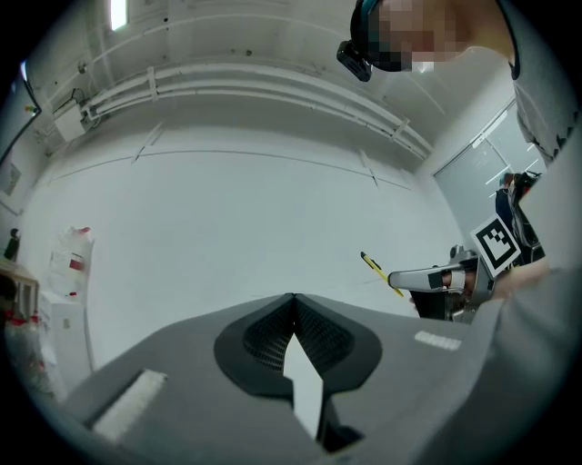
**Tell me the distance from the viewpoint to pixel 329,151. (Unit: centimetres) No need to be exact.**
Somewhere near 134 centimetres.

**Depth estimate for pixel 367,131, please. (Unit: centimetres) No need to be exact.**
178 centimetres from the camera.

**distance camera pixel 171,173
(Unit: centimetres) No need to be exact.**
I'd estimate 76 centimetres.

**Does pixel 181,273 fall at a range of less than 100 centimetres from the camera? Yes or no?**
Yes

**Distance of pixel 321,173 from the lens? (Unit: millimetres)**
1117 millimetres.

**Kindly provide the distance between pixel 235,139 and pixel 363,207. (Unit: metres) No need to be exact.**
Straight line: 1.29 metres.

